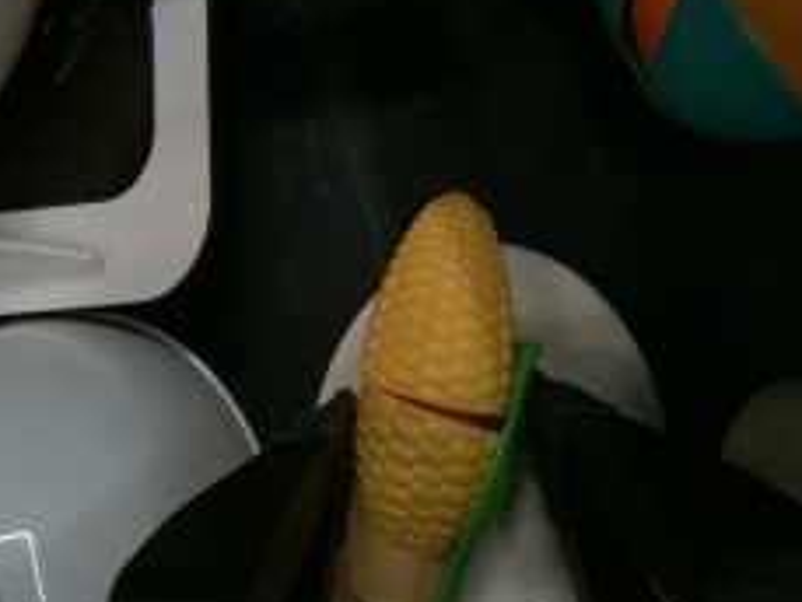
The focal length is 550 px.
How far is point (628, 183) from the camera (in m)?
0.162
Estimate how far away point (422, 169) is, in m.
0.167
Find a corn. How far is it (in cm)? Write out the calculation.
Position in the image: (439, 334)
Endpoints: (362, 399), (502, 415)
Apparent size = √((502 - 362)² + (415 - 399)²) = 141 px
True size ≈ 3.3 cm
Distance from the camera = focal length × true size / apparent size = 550 × 3.3 / 141 = 12.9 cm
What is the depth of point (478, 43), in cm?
16.9
